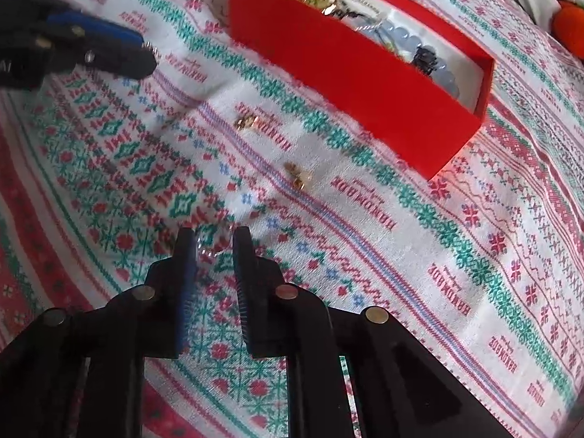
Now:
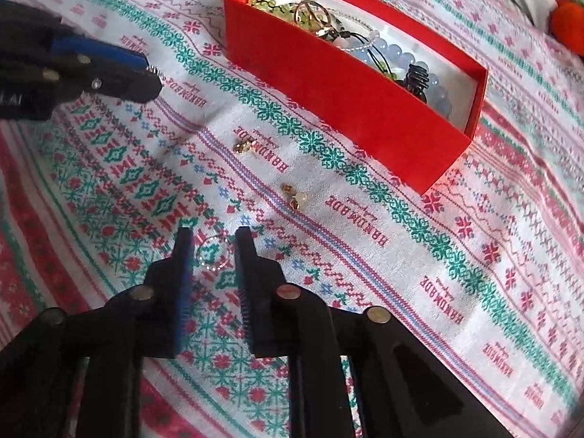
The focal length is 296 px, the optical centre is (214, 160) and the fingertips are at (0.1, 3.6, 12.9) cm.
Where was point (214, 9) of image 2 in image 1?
out of view
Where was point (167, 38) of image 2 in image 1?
[168, 14]
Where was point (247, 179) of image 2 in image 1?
[249, 157]
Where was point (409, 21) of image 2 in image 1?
[416, 7]
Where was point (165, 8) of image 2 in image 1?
out of view
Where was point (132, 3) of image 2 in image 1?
out of view
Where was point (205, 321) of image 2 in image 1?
[202, 307]
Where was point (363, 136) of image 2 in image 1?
[369, 118]
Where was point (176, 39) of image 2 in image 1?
[177, 15]
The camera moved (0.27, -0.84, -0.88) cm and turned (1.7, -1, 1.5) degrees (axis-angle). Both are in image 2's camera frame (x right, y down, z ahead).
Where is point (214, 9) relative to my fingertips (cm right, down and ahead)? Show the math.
In image 1: out of view, so can't triangulate
Estimated depth ≈ 24.2 cm
Right of the camera ≈ 0.0 cm
Down from the camera ≈ -13.6 cm
Offset = (right, down, depth) - fingertips = (0.0, -13.6, 24.2) - (0.1, 3.6, 12.9) = (-0.1, -17.2, 11.3) cm
If I closed now, would that point be between the fingertips? no
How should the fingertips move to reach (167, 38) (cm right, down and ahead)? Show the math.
In image 1: (168, 14)
Lens distortion: too large to triangulate
Estimated depth ≈ 21.9 cm
Right of the camera ≈ -3.7 cm
Down from the camera ≈ -9.7 cm
Offset = (right, down, depth) - fingertips = (-3.7, -9.7, 21.9) - (0.1, 3.6, 12.9) = (-3.8, -13.3, 9.0) cm
If I closed now, would that point be between the fingertips? no
